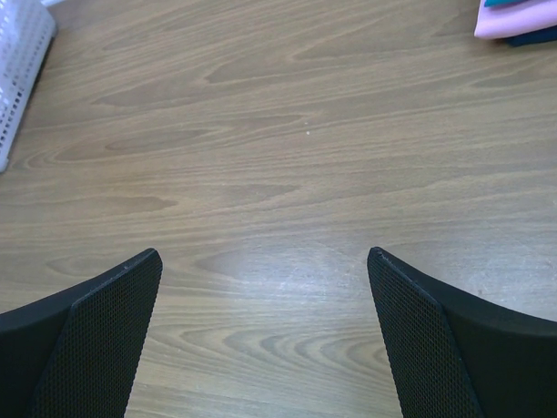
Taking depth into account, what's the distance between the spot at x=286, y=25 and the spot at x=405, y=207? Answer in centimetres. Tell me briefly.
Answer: The estimated distance from the spot at x=405, y=207 to the spot at x=286, y=25 is 24.3 cm.
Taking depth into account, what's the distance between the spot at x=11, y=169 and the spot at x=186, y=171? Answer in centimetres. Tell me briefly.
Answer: The estimated distance from the spot at x=186, y=171 to the spot at x=11, y=169 is 32.1 cm.
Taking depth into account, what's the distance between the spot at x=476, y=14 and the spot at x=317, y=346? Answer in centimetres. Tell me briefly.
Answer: The estimated distance from the spot at x=317, y=346 to the spot at x=476, y=14 is 30.8 cm.
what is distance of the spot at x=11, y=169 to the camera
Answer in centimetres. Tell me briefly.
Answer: The distance from the camera to the spot at x=11, y=169 is 51.3 cm.
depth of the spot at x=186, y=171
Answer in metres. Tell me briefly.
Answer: The depth of the spot at x=186, y=171 is 0.379 m.
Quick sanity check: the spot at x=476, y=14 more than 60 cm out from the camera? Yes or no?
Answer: No
